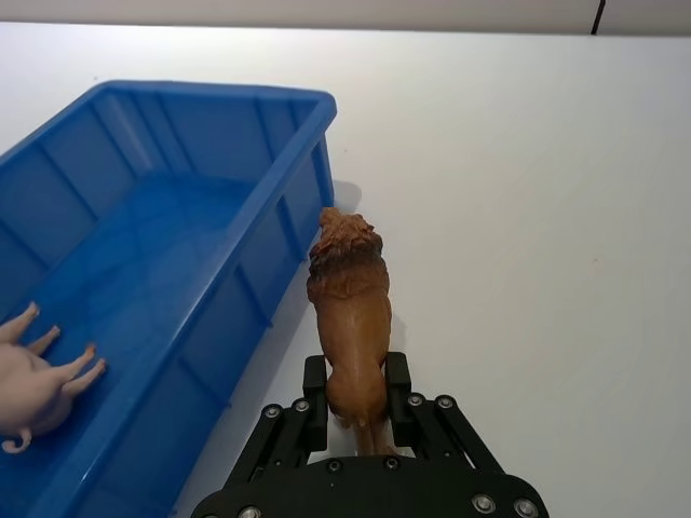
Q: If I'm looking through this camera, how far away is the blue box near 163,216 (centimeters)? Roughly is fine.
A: 30 cm.
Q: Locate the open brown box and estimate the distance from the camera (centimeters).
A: This photo doesn't show any open brown box.
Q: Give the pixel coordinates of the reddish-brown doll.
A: 348,292
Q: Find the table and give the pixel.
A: 518,194
